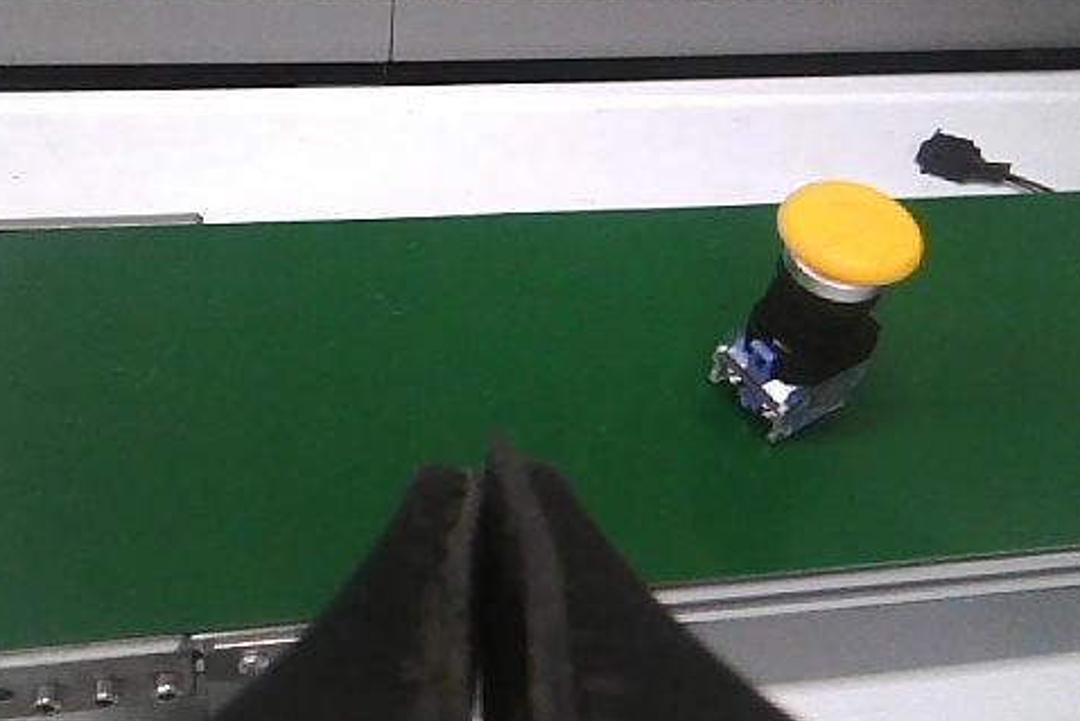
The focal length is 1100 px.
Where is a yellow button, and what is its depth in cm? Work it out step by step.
Pixel: (843, 229)
Opposite edges: (778, 214), (922, 250)
Span in the image = sqrt((922 - 778)^2 + (250 - 214)^2) = 148 px
Physical span ≈ 3.8 cm
Distance = focal length * physical span / span in the image = 1100 * 3.8 / 148 = 28.2 cm
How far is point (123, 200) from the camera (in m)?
0.481
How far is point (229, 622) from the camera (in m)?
0.281
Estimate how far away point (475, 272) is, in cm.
37.5
